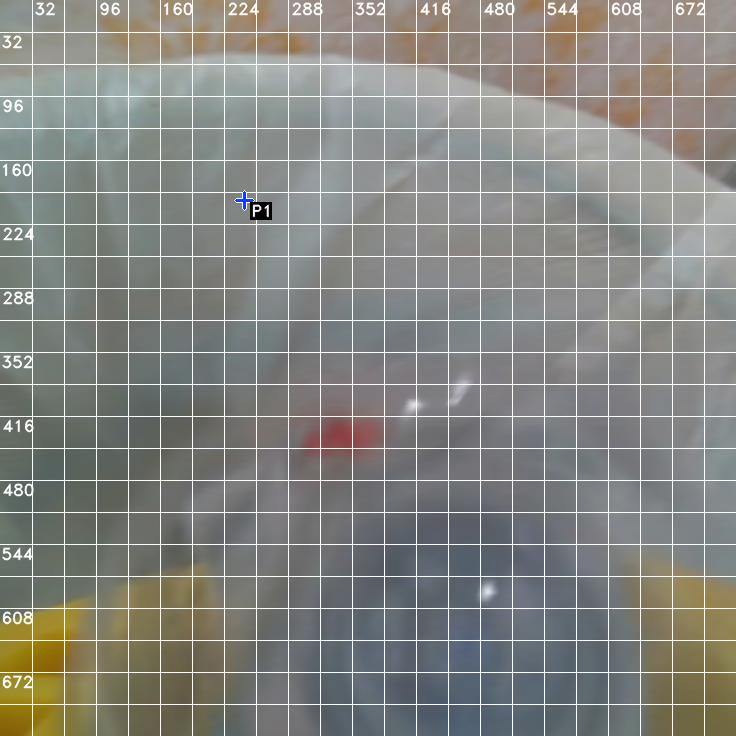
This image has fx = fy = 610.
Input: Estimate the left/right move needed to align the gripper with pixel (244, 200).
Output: With respect to the gripper tips, the lateral displacement of pixel (244, 200) is 5.4 centimeters left.
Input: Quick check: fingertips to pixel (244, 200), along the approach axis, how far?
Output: Along where the gripper points, the separation between its tips and pixel (244, 200) is 10.8 centimeters.
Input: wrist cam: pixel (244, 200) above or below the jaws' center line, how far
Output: The TCP, moving up or down in the tool frame to center on pixel (244, 200), needs to go 4.0 centimeters up.
